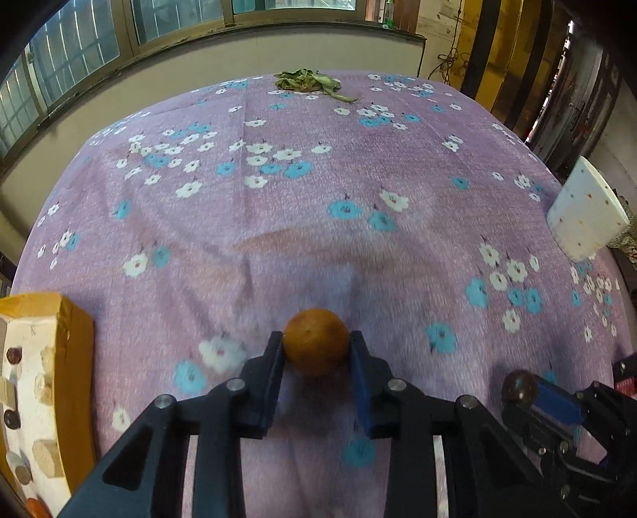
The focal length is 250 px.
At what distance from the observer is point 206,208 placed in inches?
7.22

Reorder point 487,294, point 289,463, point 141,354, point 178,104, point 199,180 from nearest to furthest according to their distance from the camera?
point 289,463
point 141,354
point 487,294
point 199,180
point 178,104

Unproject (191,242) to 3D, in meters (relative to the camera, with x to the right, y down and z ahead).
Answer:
(-0.092, -0.024, 0.166)

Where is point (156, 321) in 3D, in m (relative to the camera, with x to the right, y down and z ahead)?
(-0.106, 0.032, 0.138)

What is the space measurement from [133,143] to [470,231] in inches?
16.81

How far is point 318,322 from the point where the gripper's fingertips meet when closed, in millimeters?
28

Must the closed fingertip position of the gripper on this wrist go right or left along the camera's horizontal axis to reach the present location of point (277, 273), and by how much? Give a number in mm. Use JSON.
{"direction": "left", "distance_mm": 23}

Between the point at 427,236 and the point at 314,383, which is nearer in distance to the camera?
the point at 314,383

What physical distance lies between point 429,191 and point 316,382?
185 mm

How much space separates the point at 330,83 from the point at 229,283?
35.2cm

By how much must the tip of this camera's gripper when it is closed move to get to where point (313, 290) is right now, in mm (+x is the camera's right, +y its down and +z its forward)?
(-1, -25, 17)

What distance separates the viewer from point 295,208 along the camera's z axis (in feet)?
0.59

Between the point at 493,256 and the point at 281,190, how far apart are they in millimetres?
188

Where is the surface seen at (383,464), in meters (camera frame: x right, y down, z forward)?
(0.037, 0.103, 0.100)

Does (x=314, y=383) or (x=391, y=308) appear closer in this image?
(x=314, y=383)

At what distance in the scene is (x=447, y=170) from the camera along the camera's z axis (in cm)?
21.8

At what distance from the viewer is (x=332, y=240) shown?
163mm

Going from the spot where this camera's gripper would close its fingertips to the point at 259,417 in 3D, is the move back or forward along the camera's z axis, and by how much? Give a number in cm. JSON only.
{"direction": "back", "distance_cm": 6.3}

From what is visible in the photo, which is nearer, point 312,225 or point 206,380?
point 206,380

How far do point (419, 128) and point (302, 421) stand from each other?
345 millimetres

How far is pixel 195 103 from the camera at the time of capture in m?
0.31

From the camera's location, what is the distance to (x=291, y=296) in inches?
5.73

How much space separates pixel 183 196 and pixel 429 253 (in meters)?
0.21

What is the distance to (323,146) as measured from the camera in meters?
0.23

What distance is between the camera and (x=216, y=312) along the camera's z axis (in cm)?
14.1

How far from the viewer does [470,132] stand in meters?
0.28

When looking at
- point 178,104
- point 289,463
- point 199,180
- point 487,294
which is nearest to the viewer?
point 289,463
